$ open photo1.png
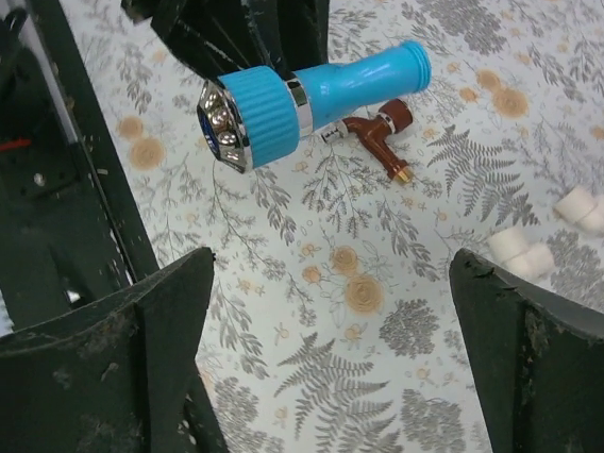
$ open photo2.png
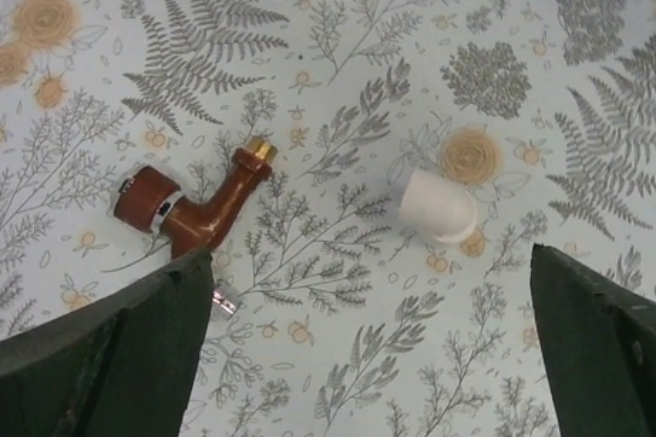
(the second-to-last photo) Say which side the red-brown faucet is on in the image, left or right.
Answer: right
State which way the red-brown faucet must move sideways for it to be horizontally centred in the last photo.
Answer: right
